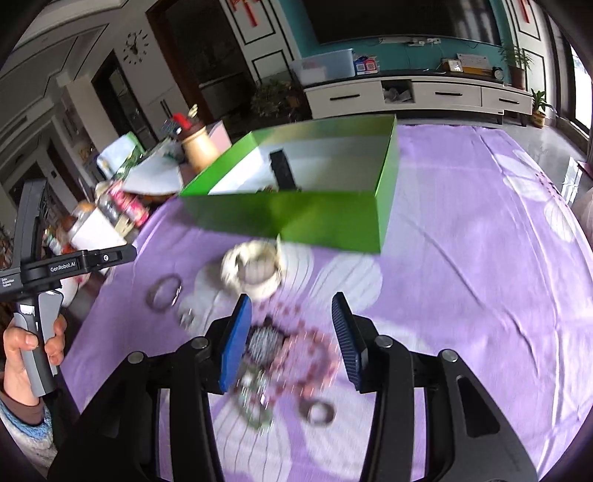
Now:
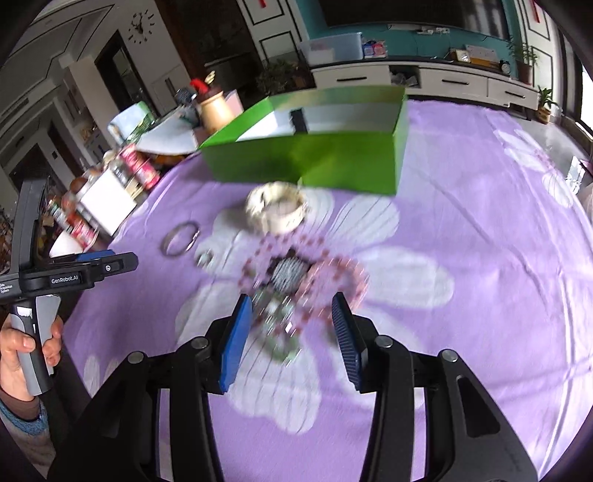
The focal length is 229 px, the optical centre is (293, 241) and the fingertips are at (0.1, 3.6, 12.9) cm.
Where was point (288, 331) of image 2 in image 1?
[263, 403]
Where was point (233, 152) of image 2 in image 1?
[211, 204]
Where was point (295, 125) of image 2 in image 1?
[275, 170]
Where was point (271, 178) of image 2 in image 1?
[252, 231]
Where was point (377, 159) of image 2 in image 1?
[360, 214]
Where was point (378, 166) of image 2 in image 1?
[361, 222]
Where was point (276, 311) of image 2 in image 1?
[251, 383]
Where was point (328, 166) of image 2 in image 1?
[307, 224]
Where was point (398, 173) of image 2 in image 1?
[384, 228]
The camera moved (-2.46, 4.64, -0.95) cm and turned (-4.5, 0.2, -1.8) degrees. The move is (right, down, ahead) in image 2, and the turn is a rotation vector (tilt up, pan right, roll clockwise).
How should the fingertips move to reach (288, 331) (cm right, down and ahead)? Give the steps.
Same point in image 1: (263, 403)
Lens distortion: too large to triangulate
Estimated depth ≈ 16.6 cm
Right of the camera ≈ -0.4 cm
Down from the camera ≈ 6.9 cm
Offset = (right, down, depth) − fingertips = (-0.4, 6.9, 16.6) − (0.1, 3.6, 12.9) = (-0.5, 3.3, 3.7) cm
Would closing now pinch that exact spot? no
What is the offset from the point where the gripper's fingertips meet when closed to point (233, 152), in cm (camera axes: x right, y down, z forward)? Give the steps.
Same point in image 1: (211, 204)
Lens distortion: too large to triangulate
Estimated depth ≈ 28.1 cm
Right of the camera ≈ -8.0 cm
Down from the camera ≈ -11.8 cm
Offset = (right, down, depth) − fingertips = (-8.0, -11.8, 28.1) − (0.1, 3.6, 12.9) = (-8.1, -15.4, 15.2) cm
Would closing now pinch that exact spot? no
